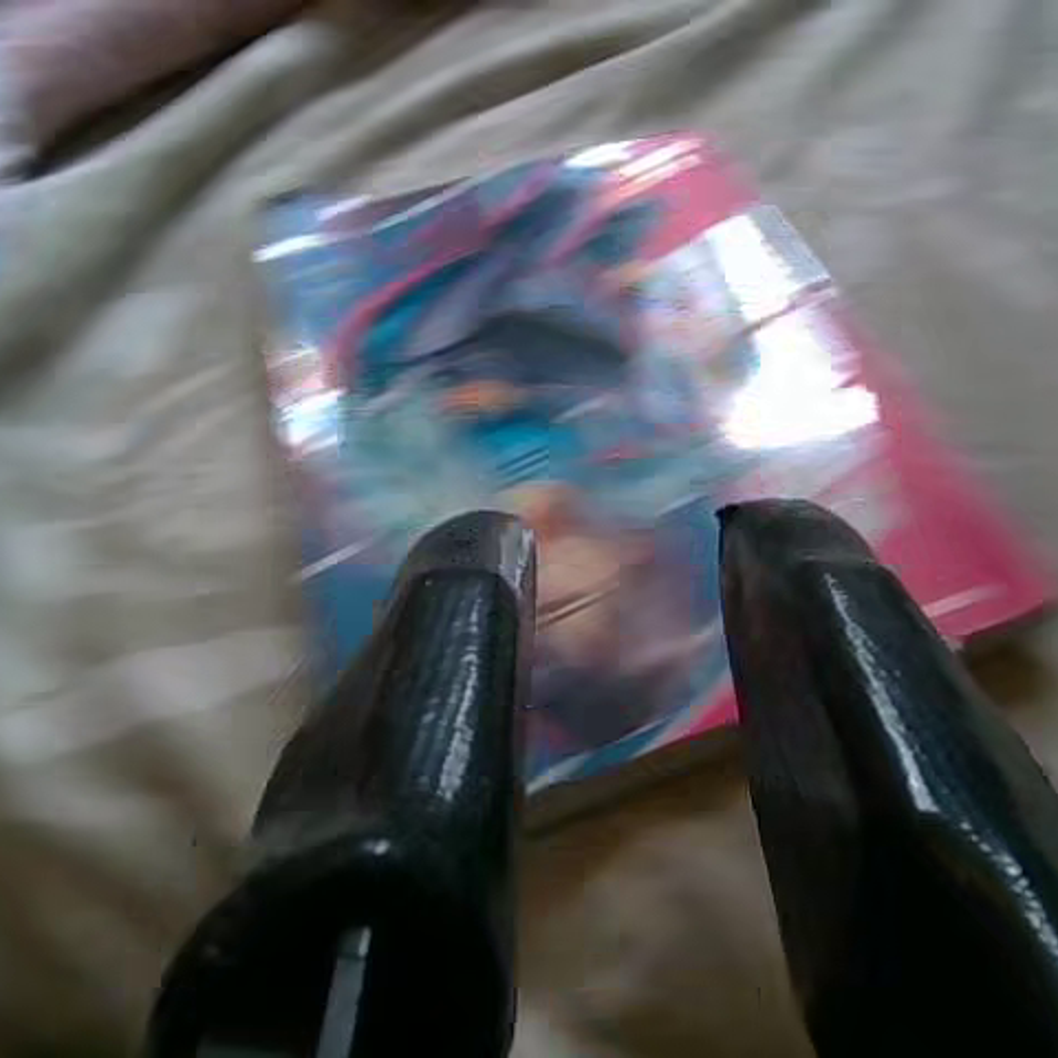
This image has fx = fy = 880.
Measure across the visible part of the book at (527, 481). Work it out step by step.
Physical span ≈ 15.7 cm
Endpoints: (300, 517), (923, 420)
Apparent span = √((923 − 300)² + (517 − 420)²) = 631 px
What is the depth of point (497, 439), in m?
0.225
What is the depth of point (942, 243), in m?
0.262
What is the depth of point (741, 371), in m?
0.233
